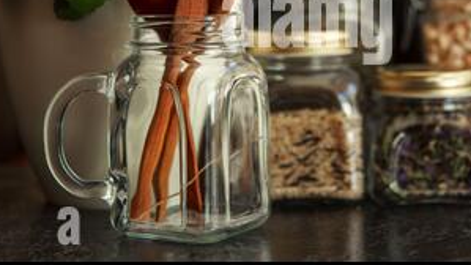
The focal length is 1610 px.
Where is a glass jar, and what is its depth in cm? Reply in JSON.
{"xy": [177, 133], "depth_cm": 96.4}
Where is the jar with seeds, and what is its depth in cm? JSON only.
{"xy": [314, 117], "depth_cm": 106.0}
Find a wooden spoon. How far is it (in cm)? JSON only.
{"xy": [215, 7], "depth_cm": 97.6}
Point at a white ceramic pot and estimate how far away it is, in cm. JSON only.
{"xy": [52, 68], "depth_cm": 105.2}
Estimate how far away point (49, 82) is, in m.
1.055
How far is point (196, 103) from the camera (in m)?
0.971
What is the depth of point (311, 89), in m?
1.068
